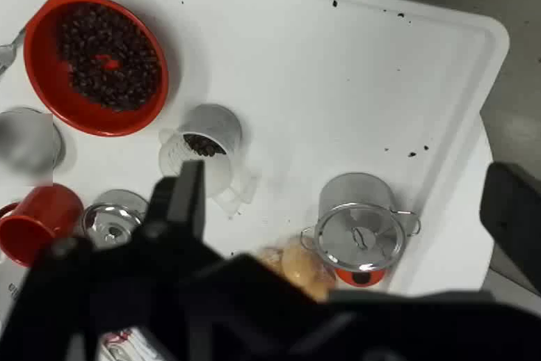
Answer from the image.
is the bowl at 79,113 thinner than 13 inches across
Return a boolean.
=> true
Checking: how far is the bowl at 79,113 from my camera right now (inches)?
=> 23.8 inches
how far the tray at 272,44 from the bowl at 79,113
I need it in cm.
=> 24.3 centimetres
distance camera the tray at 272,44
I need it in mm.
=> 560 millimetres
